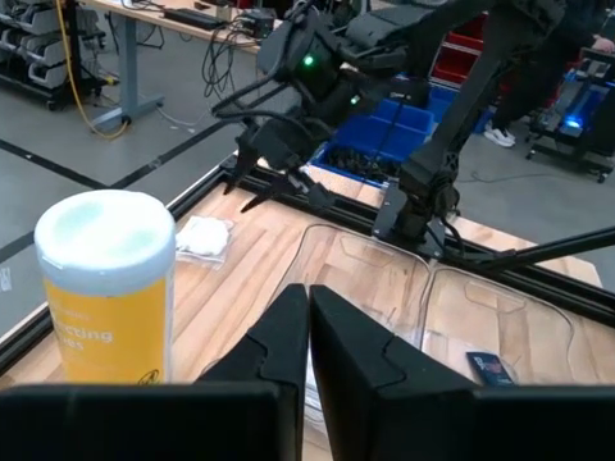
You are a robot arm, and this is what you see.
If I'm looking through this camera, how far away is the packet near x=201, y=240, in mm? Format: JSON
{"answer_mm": 638}
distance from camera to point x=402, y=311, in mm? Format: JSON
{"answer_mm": 627}
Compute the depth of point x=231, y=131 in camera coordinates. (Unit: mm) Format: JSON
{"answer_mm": 2997}
